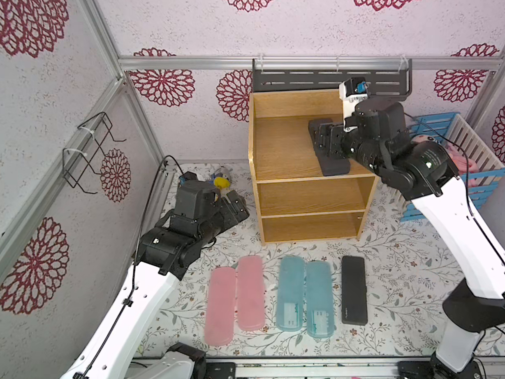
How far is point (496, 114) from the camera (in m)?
1.025
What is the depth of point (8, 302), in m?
0.609
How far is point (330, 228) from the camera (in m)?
1.011
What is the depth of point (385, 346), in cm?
80.9
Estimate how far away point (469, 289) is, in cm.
47.0
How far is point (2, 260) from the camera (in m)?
0.554
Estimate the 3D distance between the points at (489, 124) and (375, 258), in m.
0.610
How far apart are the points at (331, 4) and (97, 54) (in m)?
0.684
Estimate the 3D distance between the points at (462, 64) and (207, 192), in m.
0.894
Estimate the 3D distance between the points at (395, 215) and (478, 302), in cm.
62.8
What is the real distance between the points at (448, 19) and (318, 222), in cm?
70.9
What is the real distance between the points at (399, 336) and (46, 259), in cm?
89.1
